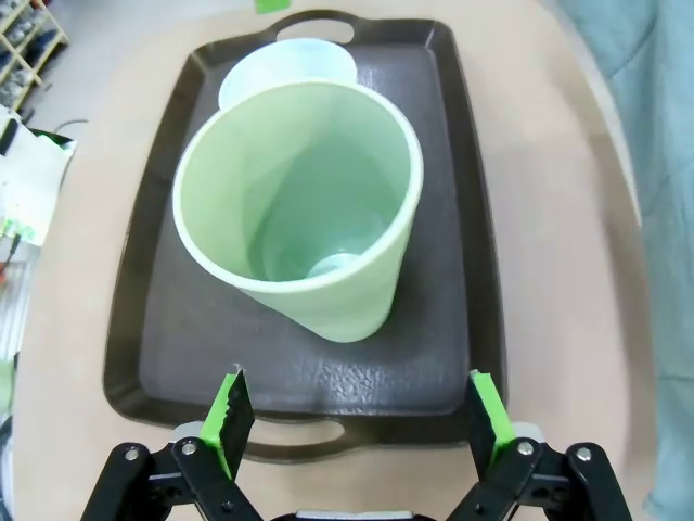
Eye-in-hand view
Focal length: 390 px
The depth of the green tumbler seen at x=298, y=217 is 222 millimeters.
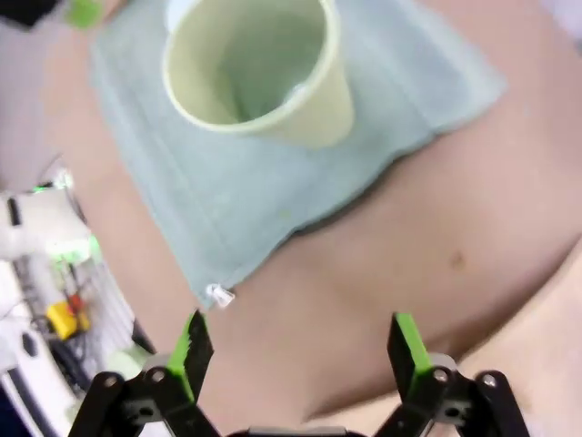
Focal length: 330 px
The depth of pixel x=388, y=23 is 248 millimeters.
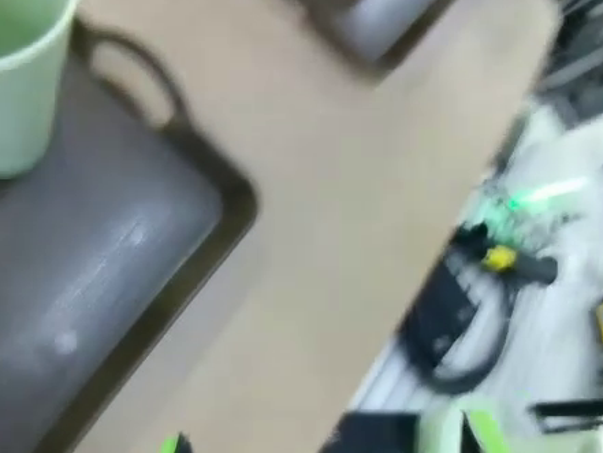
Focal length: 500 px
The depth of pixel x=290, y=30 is 499 millimeters.
